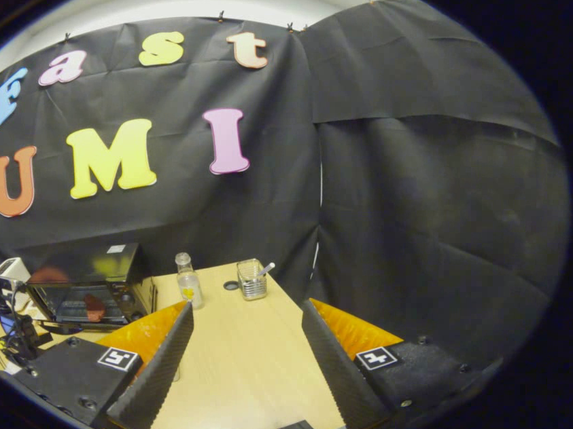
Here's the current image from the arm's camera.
**How far off is point [313, 171] from point [405, 127]? Report lengths in mm. Leave out the unit.**
470

**Find the depth of point [215, 139]. Report lengths in mm. Leave out the unit.**
737

**For the log: distance between point [91, 231] and point [172, 162]? Report lengths in mm. Leave out the unit.**
462

**Estimate how far from the lens point [172, 162] is. Report lengths in mm. Leave out the unit.**
699

